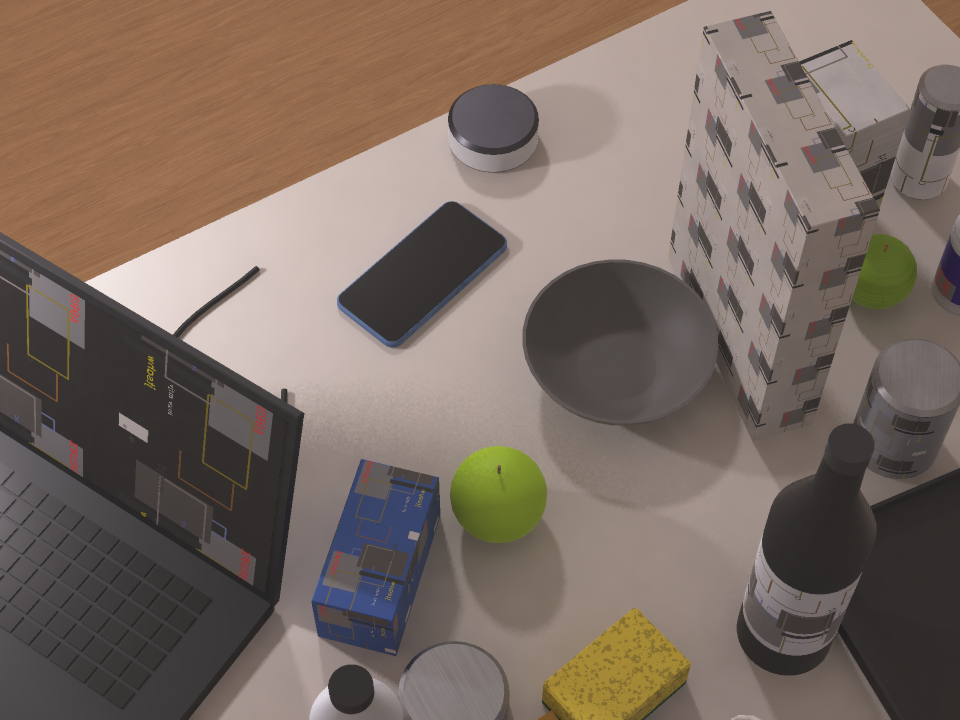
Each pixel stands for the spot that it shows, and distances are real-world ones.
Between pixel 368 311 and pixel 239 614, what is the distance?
0.31m

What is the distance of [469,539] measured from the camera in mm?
1455

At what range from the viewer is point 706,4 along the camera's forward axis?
177.6 centimetres

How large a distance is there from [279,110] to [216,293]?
1.02 m

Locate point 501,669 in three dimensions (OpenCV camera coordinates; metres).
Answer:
(0.016, 0.237, 1.359)

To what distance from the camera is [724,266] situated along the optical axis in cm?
145.5

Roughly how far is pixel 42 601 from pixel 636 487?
0.49 m

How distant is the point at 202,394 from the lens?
1.31 meters

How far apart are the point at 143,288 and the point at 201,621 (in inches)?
13.35

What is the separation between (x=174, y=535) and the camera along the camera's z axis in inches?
56.43

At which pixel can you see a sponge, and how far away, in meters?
(618, 674), 1.351 meters

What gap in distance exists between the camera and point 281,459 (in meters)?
1.30

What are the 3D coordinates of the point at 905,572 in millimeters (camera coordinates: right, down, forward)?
(345, 172, 1436)

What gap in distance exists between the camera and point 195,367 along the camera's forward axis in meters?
1.30

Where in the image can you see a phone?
(421,274)

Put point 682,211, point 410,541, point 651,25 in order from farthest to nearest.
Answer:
1. point 651,25
2. point 682,211
3. point 410,541

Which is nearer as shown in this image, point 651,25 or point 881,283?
point 881,283

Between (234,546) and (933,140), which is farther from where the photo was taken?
(933,140)

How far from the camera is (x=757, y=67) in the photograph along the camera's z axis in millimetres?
1330
